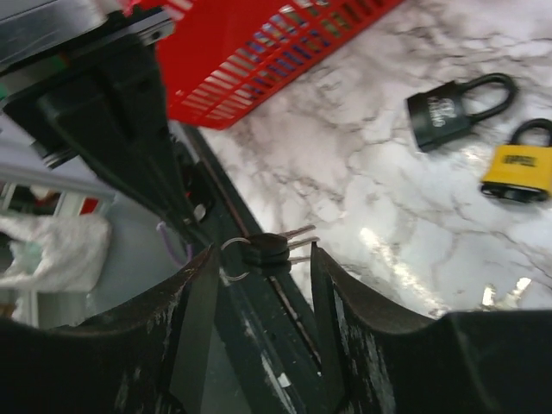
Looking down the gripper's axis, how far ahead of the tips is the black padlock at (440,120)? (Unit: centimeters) 17.9
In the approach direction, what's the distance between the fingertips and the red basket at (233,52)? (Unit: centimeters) 32.8
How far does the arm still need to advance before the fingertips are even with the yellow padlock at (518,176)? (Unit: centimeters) 10.1
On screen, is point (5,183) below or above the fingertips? above
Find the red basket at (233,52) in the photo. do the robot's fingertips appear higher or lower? lower
